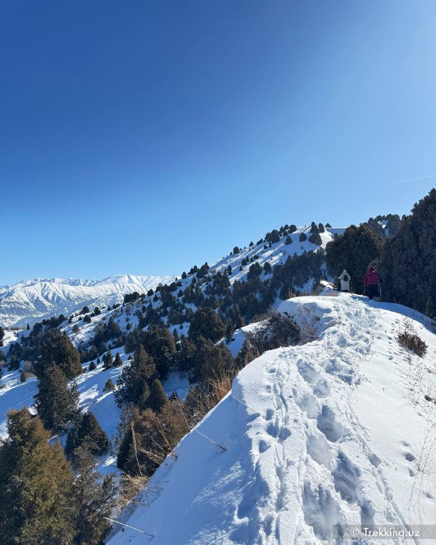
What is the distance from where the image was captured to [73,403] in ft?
87.5

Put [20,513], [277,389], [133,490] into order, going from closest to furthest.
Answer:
[277,389]
[133,490]
[20,513]

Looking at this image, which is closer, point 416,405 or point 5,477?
point 416,405

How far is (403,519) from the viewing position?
237cm

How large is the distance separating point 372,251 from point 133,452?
1970cm

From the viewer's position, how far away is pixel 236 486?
283 cm

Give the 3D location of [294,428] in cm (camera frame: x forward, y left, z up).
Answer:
(338, -95, -194)

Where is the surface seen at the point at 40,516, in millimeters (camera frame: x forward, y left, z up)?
(10367, 6773, -9322)

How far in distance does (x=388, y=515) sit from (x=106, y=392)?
33305mm

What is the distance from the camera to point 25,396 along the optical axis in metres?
34.4

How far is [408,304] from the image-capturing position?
12.4 metres

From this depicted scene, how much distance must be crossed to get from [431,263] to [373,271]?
2195 mm

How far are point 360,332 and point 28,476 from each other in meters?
13.2

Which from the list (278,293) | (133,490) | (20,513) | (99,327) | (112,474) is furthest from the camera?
(99,327)

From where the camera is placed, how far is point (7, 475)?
1057cm

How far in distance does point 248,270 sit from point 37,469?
5371cm

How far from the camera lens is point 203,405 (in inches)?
295

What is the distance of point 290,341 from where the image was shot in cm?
812

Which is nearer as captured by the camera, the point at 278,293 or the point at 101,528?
the point at 101,528

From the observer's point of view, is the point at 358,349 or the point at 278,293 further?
the point at 278,293

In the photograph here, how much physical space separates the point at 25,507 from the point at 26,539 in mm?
1039

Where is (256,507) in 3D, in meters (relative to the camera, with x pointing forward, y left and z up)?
(2.50, -0.35, -2.16)

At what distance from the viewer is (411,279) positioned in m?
12.4
